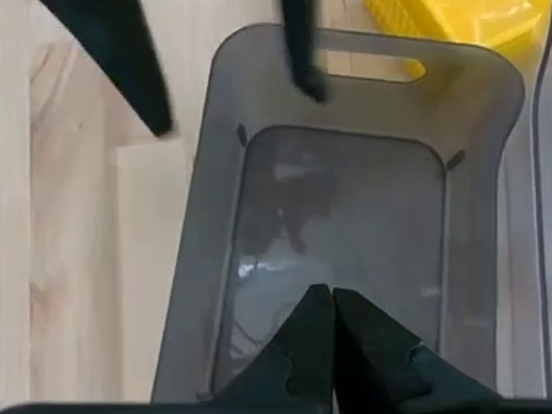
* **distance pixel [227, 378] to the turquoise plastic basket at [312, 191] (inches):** turquoise plastic basket not visible
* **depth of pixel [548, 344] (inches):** 9.9
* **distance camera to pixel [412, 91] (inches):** 10.3
